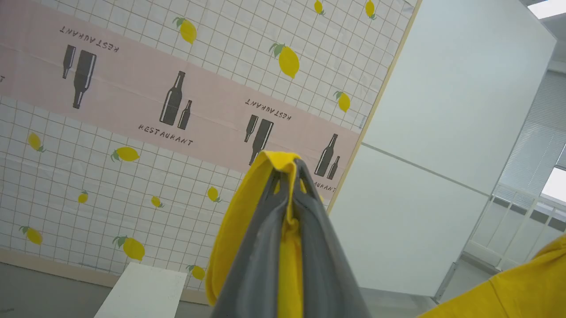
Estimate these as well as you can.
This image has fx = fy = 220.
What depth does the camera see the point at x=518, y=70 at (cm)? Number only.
115.0
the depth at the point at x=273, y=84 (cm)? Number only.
75.8
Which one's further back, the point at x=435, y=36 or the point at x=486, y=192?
point at x=486, y=192
